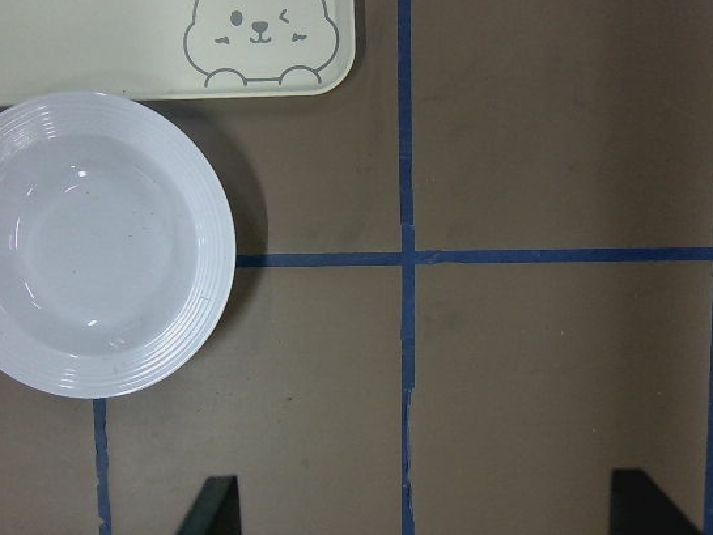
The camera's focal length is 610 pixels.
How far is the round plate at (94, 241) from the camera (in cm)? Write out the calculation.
Physical size ≈ 22.1 cm
Opposite edges: (94, 93), (94, 396)
Size in the image = 396 - 93 = 303 px
Depth = focal length × physical size / size in the image = 610 × 22.1 / 303 = 44.5 cm
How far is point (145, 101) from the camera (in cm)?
46.3
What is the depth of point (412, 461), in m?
0.48
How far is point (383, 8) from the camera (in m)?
0.45
